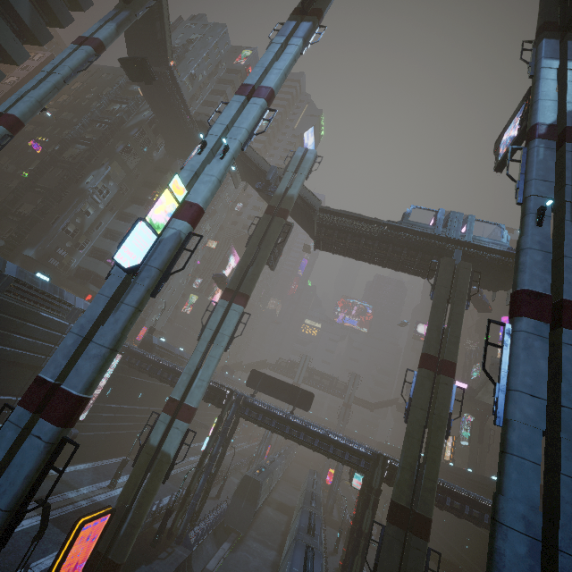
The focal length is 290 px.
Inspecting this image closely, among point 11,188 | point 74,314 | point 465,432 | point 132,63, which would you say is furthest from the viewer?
point 465,432

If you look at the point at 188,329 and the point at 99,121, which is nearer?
the point at 99,121

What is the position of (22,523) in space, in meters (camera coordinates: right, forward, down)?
(-16.87, 18.33, 15.21)

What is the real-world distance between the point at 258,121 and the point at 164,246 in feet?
29.5

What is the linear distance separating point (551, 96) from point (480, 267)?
1397cm

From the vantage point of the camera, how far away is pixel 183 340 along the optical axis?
202 ft

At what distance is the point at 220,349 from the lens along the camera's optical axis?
2145cm

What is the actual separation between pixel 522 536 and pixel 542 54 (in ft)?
72.3

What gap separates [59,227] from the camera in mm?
30875

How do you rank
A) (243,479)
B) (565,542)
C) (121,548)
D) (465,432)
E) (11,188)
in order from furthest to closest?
(465,432) → (11,188) → (243,479) → (121,548) → (565,542)

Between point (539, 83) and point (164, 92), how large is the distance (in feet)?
112

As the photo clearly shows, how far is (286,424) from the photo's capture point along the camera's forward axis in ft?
84.5

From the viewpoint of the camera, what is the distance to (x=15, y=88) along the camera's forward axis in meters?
41.3

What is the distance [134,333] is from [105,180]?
23.8 m

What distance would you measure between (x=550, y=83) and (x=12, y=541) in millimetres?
38675

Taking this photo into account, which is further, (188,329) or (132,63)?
(188,329)

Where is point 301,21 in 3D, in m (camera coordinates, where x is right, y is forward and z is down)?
(1.10, 20.12, -18.65)

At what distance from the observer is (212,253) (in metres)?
67.1

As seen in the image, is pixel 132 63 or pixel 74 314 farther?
pixel 132 63

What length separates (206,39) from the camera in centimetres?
4394

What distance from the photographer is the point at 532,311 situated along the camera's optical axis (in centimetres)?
970

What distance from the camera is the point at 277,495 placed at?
4938cm

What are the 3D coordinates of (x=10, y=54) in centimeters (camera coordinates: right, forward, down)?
(-2284, 2369, -1921)
